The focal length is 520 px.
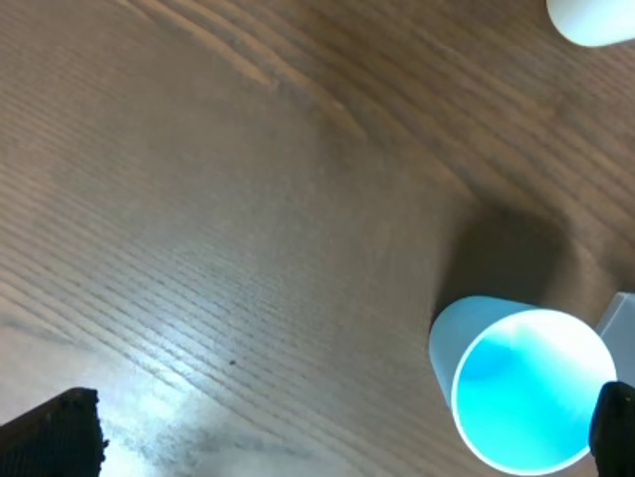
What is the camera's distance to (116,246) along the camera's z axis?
29.7cm

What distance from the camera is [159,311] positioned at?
30.1 centimetres

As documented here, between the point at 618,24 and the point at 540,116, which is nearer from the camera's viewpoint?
the point at 618,24

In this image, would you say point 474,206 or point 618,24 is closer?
point 618,24

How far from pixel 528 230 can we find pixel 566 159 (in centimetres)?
4.9

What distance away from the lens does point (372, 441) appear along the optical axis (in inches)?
12.35

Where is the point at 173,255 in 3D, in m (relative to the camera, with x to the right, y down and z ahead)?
(-0.082, 0.010, 0.299)

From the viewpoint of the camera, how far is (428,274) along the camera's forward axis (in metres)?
0.306

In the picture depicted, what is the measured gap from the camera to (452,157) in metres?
0.301

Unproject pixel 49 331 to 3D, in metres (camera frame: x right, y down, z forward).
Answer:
(-0.153, 0.053, 0.299)

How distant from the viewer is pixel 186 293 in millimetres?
301

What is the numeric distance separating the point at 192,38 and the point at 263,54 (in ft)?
0.133

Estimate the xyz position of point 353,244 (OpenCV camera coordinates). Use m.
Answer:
(0.022, 0.004, 0.303)

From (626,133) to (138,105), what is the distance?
0.949 feet

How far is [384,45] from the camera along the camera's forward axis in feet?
0.963

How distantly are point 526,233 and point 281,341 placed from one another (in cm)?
16.1

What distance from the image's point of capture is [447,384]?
243 millimetres

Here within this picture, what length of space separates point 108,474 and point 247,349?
111 mm

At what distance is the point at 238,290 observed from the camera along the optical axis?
302 mm

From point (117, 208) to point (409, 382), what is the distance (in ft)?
0.653
